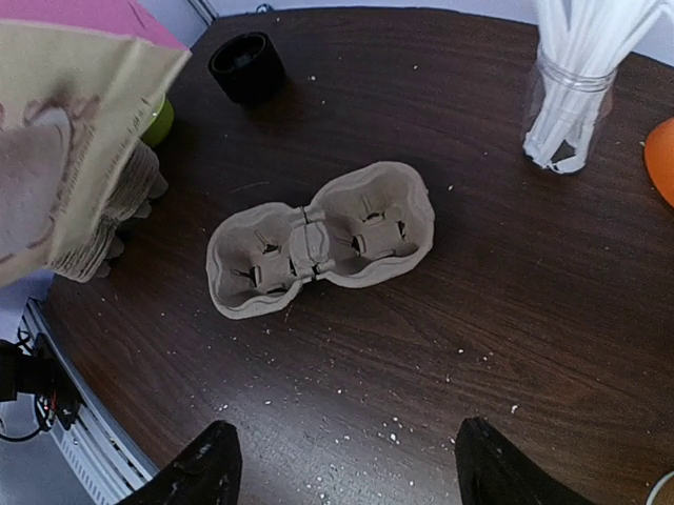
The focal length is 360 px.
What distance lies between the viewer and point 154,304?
398mm

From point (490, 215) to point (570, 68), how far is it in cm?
15.0

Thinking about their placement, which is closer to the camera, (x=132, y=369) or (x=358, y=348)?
(x=358, y=348)

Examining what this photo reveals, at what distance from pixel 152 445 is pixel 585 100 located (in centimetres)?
53.9

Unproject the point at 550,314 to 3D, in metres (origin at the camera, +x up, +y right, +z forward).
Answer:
(-0.054, 0.173, 0.260)

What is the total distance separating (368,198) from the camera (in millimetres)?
324

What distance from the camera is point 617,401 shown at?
0.702 feet

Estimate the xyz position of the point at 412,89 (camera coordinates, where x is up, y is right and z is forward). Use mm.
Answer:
(186, 82, 384)

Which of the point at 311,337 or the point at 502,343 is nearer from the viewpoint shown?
the point at 502,343

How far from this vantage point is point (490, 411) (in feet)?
0.82

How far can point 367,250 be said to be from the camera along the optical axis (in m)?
0.33

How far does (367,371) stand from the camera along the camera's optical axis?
29.5cm

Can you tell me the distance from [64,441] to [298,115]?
0.60m

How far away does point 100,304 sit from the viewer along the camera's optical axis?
435 mm

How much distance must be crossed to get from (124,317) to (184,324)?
4.61 inches

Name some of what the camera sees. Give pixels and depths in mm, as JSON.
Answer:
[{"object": "black lid", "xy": [248, 65], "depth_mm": 392}, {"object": "two-cup pulp carrier", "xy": [320, 246], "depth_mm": 300}]

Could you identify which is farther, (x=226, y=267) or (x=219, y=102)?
(x=219, y=102)

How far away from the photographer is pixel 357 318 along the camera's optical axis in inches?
12.35
